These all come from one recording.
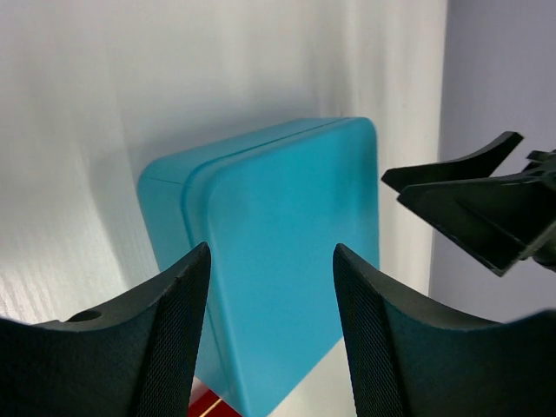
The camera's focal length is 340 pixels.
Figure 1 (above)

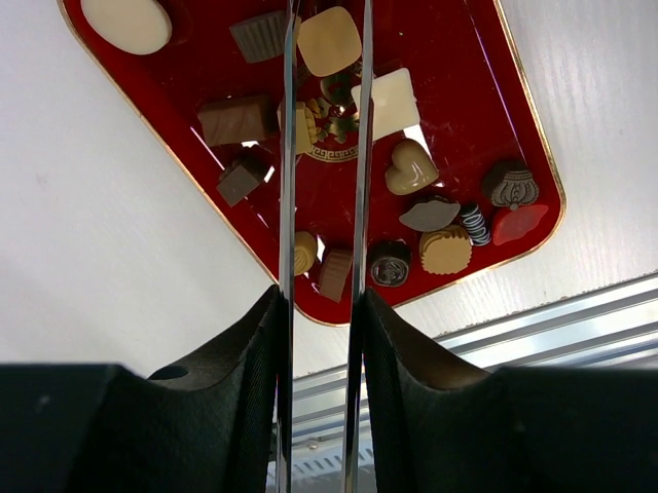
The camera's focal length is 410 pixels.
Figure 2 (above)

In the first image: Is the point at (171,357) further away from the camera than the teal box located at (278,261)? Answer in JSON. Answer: {"answer": false}
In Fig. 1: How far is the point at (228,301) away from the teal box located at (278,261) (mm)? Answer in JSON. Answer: {"answer_mm": 43}
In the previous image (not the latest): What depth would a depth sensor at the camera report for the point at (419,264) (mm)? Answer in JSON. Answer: {"answer_mm": 593}
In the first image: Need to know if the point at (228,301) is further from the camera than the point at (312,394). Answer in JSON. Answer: {"answer": false}
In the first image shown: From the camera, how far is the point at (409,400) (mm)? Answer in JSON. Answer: {"answer_mm": 70}
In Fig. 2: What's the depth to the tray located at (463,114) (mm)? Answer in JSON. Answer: {"answer_mm": 207}
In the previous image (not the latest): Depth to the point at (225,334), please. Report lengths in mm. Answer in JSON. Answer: {"answer_mm": 197}
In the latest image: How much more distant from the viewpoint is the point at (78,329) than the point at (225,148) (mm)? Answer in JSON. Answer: {"answer_mm": 94}
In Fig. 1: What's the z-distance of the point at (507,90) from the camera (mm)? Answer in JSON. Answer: {"answer_mm": 569}
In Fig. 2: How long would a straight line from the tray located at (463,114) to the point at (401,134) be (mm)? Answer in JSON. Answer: {"answer_mm": 32}
